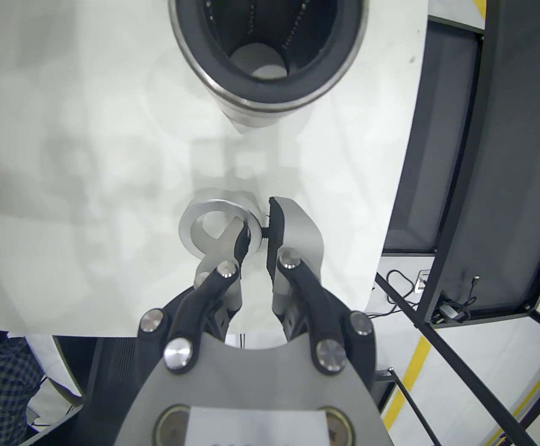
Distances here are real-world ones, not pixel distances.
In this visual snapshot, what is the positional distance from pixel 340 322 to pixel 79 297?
0.195 m

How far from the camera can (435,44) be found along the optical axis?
590 mm

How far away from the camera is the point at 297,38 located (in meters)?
0.082

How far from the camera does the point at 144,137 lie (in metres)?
0.118

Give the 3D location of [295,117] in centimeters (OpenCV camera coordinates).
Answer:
(1.9, -5.7, 12.0)

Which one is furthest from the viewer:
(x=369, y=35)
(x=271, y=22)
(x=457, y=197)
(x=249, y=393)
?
(x=457, y=197)

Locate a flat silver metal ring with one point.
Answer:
(210,228)

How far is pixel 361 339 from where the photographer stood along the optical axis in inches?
2.55

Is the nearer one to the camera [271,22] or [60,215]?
[271,22]

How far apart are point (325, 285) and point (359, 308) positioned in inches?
1.87

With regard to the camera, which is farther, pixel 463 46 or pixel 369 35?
pixel 463 46

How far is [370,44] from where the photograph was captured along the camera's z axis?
109 millimetres

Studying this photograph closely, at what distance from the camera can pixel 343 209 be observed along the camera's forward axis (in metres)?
0.143

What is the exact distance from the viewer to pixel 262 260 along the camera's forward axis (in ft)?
0.498

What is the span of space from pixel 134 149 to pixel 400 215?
87.9cm

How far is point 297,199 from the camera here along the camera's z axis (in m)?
0.138

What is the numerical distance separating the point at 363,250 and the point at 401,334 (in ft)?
3.978

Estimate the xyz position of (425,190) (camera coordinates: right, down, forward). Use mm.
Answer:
(612, -84, 729)

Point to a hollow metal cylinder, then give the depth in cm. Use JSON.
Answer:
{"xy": [271, 54], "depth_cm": 11.0}
